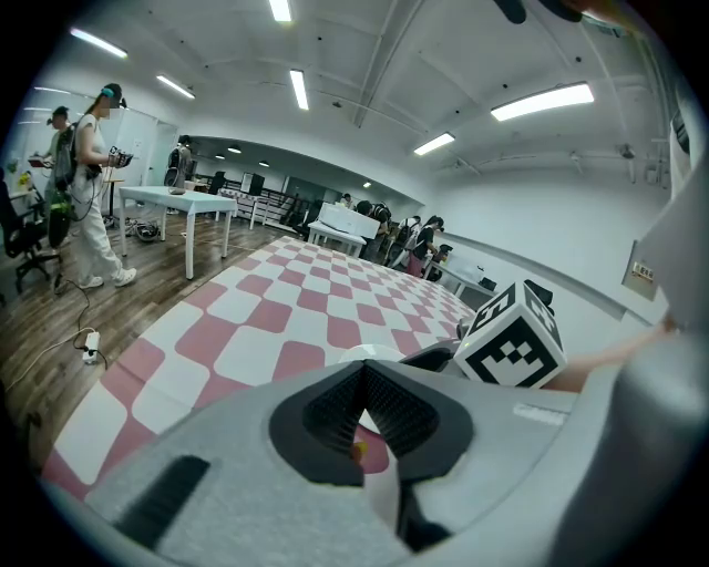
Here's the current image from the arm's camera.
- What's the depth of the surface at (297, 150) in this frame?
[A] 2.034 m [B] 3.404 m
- B
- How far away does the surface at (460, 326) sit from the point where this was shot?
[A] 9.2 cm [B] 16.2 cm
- B
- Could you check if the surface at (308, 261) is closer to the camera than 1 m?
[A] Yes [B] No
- A
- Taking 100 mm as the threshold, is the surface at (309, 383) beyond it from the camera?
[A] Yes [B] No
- B
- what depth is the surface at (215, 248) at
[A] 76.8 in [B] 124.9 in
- A
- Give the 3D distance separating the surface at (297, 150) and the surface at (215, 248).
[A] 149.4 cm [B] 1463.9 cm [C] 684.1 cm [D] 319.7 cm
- D
